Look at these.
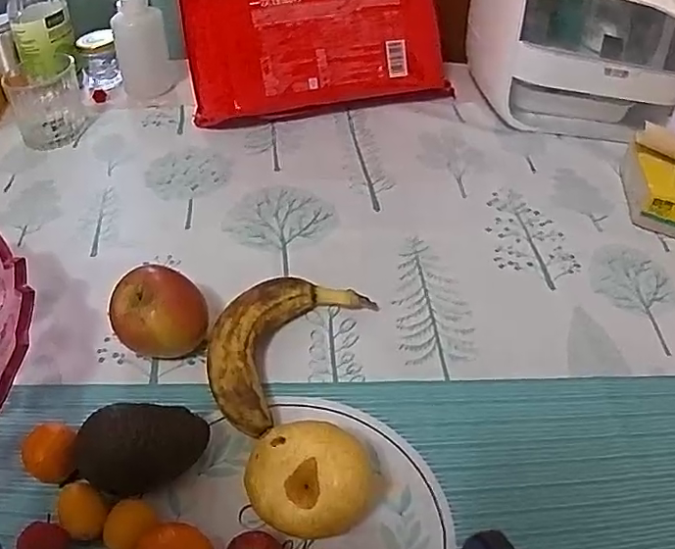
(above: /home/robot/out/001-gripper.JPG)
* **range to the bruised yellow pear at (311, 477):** 31 cm
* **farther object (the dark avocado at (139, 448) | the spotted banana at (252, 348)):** The spotted banana
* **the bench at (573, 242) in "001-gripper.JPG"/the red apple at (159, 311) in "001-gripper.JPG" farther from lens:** The bench
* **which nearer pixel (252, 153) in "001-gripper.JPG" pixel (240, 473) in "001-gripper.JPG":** Pixel (240, 473) in "001-gripper.JPG"
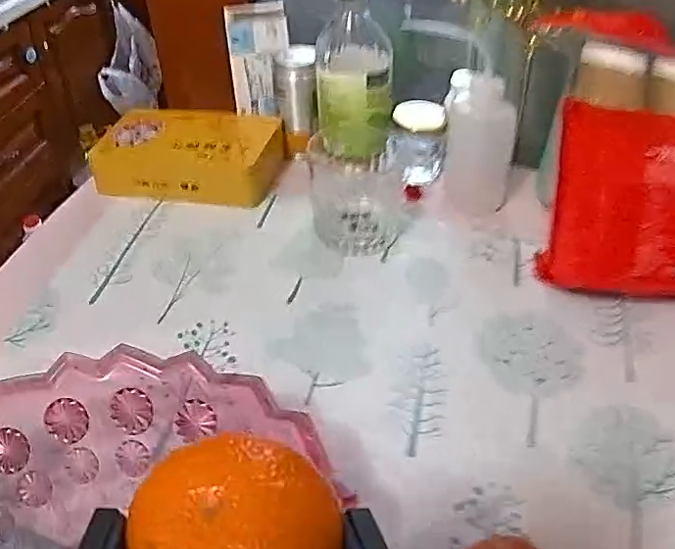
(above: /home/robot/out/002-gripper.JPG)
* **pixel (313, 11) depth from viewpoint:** 62 cm
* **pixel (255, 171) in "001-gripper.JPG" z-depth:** 57 cm
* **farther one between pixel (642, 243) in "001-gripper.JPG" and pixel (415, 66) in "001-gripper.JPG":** Pixel (415, 66) in "001-gripper.JPG"
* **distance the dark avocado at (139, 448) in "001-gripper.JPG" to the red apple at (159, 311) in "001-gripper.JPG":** 10 cm
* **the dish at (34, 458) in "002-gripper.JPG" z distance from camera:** 32 cm
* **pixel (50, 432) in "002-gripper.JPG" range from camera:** 33 cm
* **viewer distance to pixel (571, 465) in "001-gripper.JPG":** 38 cm
